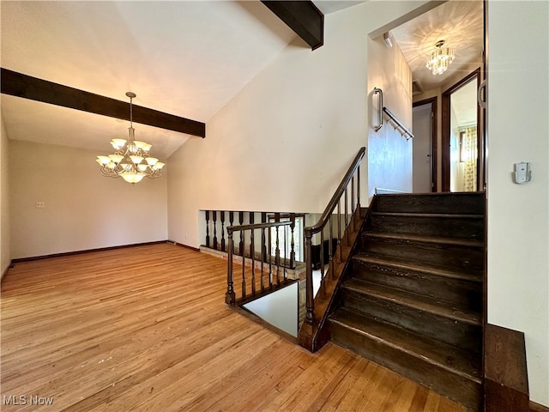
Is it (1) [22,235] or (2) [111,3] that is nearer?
(2) [111,3]

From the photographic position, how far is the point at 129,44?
2.79 meters

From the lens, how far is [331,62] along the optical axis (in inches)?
112

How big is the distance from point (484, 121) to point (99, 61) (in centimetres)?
421

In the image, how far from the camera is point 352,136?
269 centimetres

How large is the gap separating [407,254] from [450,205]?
2.44 feet

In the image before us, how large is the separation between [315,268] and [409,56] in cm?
435

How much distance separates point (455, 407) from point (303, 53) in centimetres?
384

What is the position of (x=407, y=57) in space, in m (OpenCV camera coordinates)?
(2.27, -2.55, 3.79)

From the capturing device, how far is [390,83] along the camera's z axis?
318 cm

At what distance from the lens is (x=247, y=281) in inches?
133

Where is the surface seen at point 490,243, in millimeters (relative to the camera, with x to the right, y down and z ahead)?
(1312, 227, 1346)

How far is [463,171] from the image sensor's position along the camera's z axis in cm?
523

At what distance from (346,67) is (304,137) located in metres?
0.96

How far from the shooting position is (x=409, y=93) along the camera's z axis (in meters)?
4.08

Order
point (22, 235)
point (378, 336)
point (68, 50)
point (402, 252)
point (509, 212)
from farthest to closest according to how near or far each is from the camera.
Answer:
point (22, 235), point (68, 50), point (402, 252), point (378, 336), point (509, 212)

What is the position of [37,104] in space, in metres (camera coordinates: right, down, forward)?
(-3.72, -1.59, 3.47)

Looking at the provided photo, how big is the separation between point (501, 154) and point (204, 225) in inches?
206

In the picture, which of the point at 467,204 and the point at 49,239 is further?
the point at 49,239

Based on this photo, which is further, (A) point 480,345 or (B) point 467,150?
(B) point 467,150

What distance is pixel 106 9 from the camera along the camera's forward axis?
7.80 feet

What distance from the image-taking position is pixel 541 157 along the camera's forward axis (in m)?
1.19

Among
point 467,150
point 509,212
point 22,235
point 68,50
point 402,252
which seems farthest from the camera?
point 467,150
